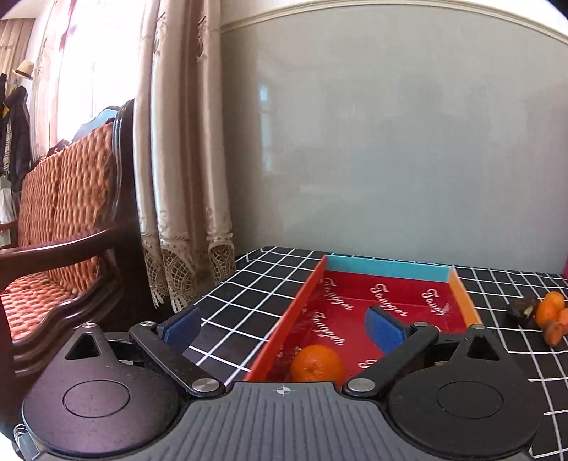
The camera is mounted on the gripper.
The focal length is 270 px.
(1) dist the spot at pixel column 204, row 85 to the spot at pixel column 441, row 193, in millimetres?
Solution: About 511 mm.
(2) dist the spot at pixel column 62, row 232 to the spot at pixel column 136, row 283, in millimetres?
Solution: About 421 mm.
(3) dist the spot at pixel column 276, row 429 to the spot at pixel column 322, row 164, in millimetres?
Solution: About 506 mm.
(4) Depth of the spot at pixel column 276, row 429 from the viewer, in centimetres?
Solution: Roughly 4.6 cm from the viewpoint.
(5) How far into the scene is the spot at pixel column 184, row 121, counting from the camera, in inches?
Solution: It's roughly 18.8 in from the lens.
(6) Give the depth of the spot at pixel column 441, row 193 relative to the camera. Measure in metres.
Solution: The depth is 0.428 m.
